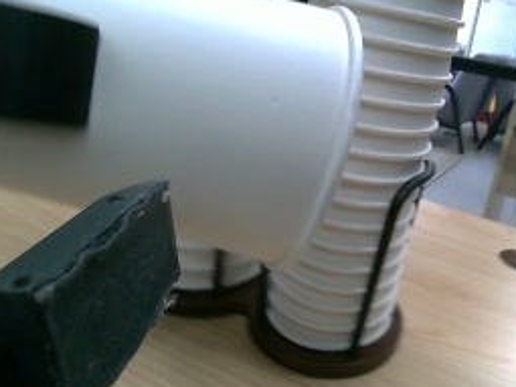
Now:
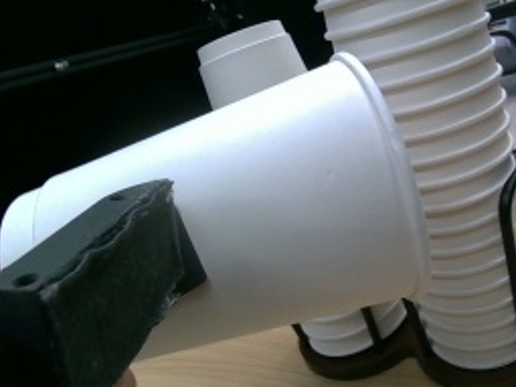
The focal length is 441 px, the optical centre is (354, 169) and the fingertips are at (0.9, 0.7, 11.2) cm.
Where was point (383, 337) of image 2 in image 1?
[224, 285]
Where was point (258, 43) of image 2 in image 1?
out of view
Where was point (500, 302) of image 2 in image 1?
[352, 290]
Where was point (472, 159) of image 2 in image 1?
[389, 142]
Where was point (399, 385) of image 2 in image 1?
[218, 336]
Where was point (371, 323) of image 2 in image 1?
[218, 266]
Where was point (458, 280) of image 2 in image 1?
[325, 253]
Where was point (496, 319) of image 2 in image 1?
[341, 304]
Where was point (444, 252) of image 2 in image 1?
[329, 221]
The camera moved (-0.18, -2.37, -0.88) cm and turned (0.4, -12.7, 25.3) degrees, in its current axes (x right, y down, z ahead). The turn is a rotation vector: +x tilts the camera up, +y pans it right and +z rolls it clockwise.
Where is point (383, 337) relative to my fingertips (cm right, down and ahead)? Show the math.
Same point in image 1: (224, 285)
Lens distortion: small
Corrected for the turn = (224, 285) rotated by (-0.4, 12.7, -25.3) degrees = (382, 308)
Disparity in y = 308 - 337 = -29 px
Pixels from centre = 308 - 169 = 139 px
Depth = (focal length × move down - pixels from centre × move ahead) / disparity = (441 × (-2.37) - 139 × (-0.88)) / (-29) = (-1045.17 - (-122.32)) / (-29) = -922.85 / (-29) = 31.8 cm
Right of the camera = (x - centre x) × depth / focal length = (383 - 354) × 31.8 / 441 = 2.1 cm
Down from the camera = (y - centre y) × depth / focal length = (337 - 169) × 31.8 / 441 = 12.1 cm
From the fingertips = (right, down, depth) - fingertips = (2.1, 12.1, 31.8) - (0.9, 0.7, 11.2) = (1.2, 11.4, 20.6) cm
Between the fingers? no
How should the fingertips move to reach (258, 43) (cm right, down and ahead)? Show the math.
Same point in image 1: out of view, so can't triangulate
Depth ≈ 27.1 cm
Right of the camera = (x - centre x) × depth / focal length = (258 - 354) × 27.1 / 441 = -5.9 cm
Down from the camera = (y - centre y) × depth / focal length = (43 - 169) × 27.1 / 441 = -7.7 cm
From the fingertips = (right, down, depth) - fingertips = (-5.9, -7.7, 27.1) - (0.9, 0.7, 11.2) = (-6.8, -8.4, 15.9) cm
Between the fingers? no
